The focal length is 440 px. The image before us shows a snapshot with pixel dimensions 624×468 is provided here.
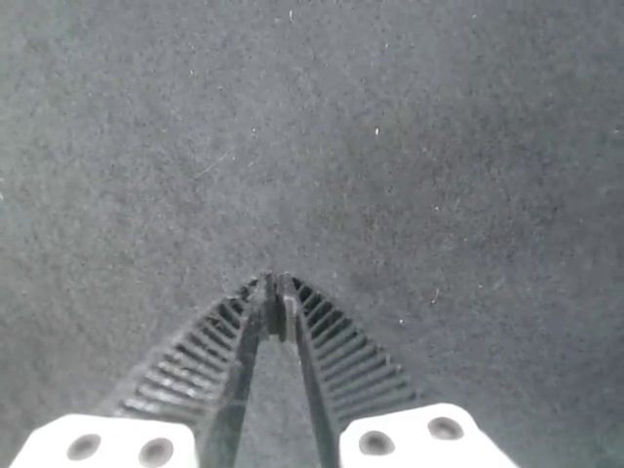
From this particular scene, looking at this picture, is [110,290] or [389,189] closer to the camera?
[389,189]

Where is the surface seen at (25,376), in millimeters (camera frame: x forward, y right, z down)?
(175, -111, 59)

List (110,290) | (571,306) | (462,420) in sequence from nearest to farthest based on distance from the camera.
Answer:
(462,420)
(571,306)
(110,290)

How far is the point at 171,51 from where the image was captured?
0.505ft

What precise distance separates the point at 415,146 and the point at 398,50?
0.101 feet

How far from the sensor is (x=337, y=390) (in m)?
0.09

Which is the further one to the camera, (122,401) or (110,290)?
(110,290)

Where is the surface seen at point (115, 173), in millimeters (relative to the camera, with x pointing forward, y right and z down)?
(161, -69, -20)

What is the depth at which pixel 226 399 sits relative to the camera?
3.34 inches

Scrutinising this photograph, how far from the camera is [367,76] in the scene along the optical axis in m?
0.14

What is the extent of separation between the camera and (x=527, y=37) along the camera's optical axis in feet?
0.44

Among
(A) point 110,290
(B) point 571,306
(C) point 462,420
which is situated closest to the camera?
(C) point 462,420

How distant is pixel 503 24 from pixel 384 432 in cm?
12.2

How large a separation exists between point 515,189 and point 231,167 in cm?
9.2

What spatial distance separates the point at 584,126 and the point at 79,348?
0.19m

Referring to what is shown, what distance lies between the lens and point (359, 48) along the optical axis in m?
0.14

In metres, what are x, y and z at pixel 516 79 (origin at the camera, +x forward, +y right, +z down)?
(0.134, 0.063, -0.045)

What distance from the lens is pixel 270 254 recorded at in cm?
15.2

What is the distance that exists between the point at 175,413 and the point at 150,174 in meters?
0.10

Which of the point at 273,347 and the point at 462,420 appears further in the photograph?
the point at 273,347

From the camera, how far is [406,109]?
0.14 meters

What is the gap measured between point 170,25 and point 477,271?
132mm

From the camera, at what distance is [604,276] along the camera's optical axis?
0.440ft
